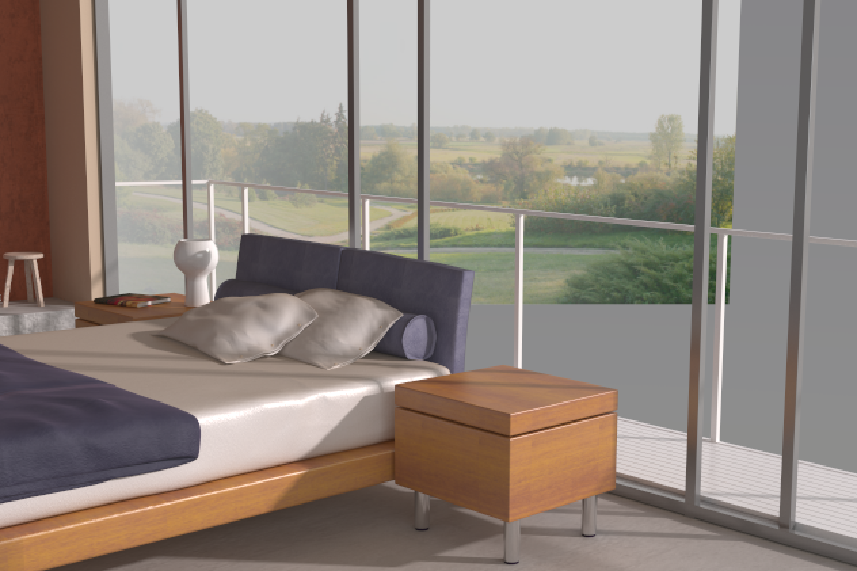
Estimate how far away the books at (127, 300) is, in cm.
627.2
